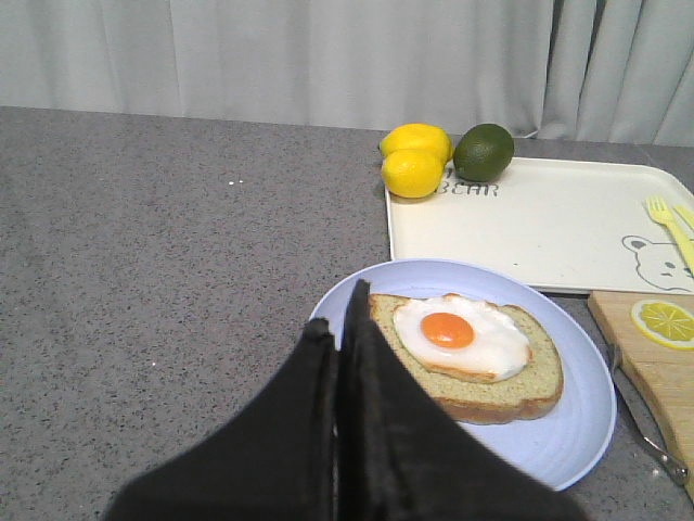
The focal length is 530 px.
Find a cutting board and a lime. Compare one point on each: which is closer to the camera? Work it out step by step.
Cutting board: pixel (662, 371), depth ≈ 41.3 cm
Lime: pixel (485, 149), depth ≈ 63.2 cm
Depths: 41.3 < 63.2
Closer: cutting board
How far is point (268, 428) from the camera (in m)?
0.070
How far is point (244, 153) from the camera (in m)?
0.703
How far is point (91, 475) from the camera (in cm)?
33.5
